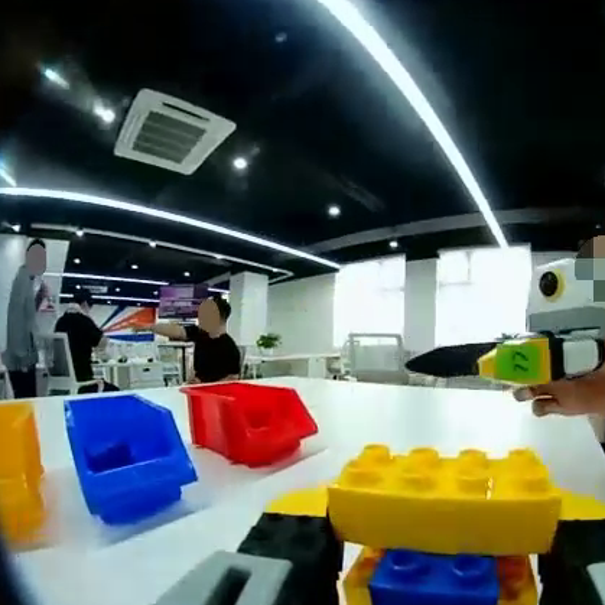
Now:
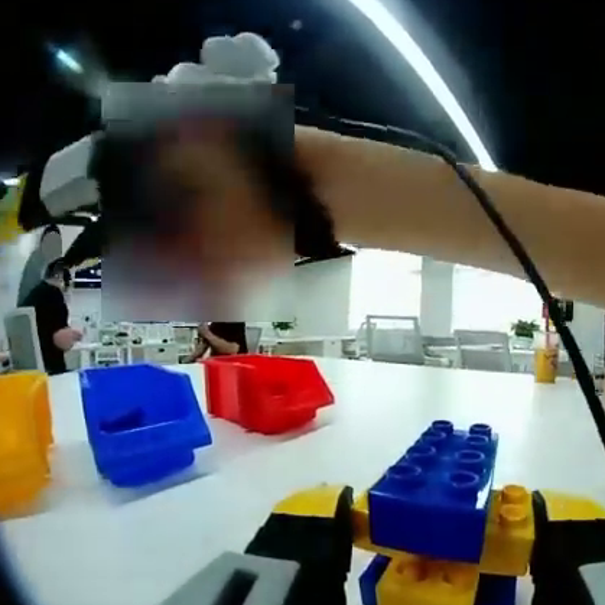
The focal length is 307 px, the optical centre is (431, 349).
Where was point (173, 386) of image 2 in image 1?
[157, 421]
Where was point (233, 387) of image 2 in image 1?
[215, 417]
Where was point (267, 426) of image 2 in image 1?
[252, 458]
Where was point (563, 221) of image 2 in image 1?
moved
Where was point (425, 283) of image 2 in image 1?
[408, 299]
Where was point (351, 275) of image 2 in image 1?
[334, 291]
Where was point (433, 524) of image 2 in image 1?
moved
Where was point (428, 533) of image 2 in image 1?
moved
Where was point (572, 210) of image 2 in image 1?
moved
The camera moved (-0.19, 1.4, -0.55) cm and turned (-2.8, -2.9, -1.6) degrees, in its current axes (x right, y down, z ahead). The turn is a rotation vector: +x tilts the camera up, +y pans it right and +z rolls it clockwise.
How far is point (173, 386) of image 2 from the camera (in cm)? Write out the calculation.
Match in image 1: (157, 421)
Lens distortion: too large to triangulate
Depth ~ 22.4 cm
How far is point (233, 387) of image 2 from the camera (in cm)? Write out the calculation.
Match in image 1: (215, 417)
Lens distortion: too large to triangulate
Depth ~ 31.3 cm
